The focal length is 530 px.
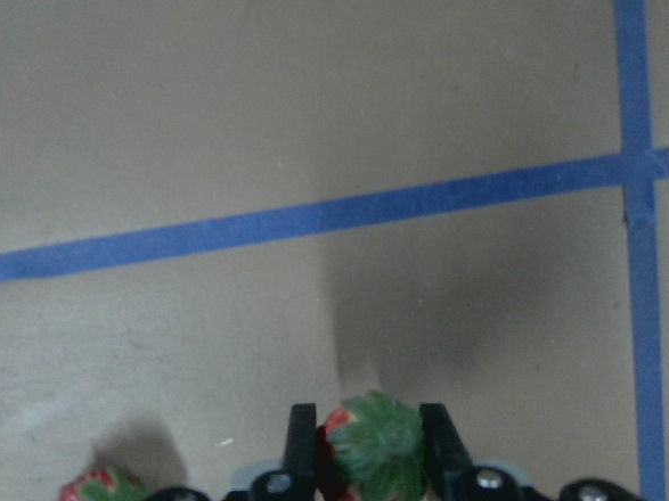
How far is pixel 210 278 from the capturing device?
0.555 ft

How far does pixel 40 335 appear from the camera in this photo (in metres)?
0.169

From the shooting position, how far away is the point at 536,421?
18.4cm

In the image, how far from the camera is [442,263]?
17.3cm

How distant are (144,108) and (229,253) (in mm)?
51

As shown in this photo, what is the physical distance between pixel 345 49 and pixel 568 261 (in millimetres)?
99

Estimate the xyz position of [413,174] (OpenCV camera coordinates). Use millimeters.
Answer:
(25, -24, 167)

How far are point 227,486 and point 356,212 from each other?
0.104 m

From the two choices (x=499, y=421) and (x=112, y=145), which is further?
(x=499, y=421)

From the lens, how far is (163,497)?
105 mm

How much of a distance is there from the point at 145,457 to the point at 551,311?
0.145 meters

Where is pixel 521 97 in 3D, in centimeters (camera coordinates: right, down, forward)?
(5.8, -4.8, 16.5)

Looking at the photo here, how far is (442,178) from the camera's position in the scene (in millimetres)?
168

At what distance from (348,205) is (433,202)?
0.027 meters

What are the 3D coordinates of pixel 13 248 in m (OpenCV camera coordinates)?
(-0.101, -0.001, 0.164)

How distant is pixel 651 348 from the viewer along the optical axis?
0.182 m

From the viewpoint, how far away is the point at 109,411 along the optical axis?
175mm

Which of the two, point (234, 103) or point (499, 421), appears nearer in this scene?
point (234, 103)

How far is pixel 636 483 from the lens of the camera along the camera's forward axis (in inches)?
7.49

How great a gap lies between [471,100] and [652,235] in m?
0.076
